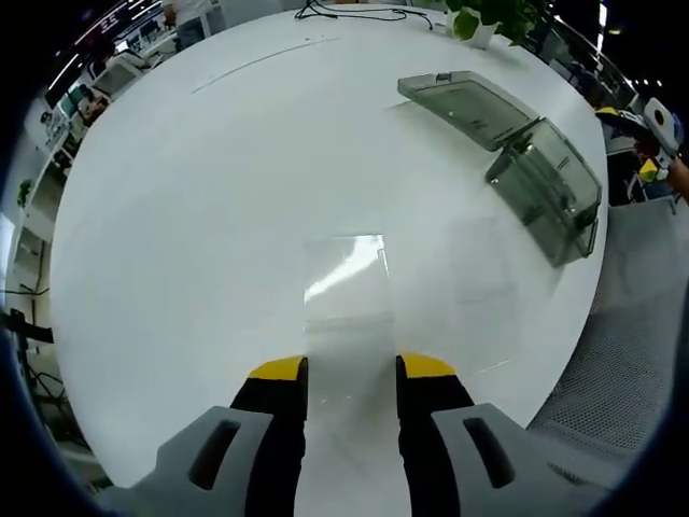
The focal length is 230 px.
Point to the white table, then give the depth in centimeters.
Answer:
(195, 215), 15.0 centimeters

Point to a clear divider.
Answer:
(345, 282)

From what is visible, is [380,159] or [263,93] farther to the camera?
[263,93]

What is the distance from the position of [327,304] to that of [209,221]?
0.111m

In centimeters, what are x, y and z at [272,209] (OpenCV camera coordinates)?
(-5.4, -3.4, 15.3)

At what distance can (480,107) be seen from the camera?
178 mm

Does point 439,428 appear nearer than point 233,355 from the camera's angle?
Yes

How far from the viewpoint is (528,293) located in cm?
13.8

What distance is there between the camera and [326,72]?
221 millimetres

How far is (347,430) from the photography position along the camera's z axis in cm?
10.9

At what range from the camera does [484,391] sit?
0.116 meters

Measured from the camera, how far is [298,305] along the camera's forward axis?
5.23 inches

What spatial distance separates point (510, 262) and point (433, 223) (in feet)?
0.239

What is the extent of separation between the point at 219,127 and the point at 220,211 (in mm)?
117

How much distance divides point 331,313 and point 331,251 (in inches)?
1.55

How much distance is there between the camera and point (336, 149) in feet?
0.565

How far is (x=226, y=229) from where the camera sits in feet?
0.482

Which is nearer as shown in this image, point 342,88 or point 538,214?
point 538,214

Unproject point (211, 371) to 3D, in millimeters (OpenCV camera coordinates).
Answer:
(-91, 75, 116)
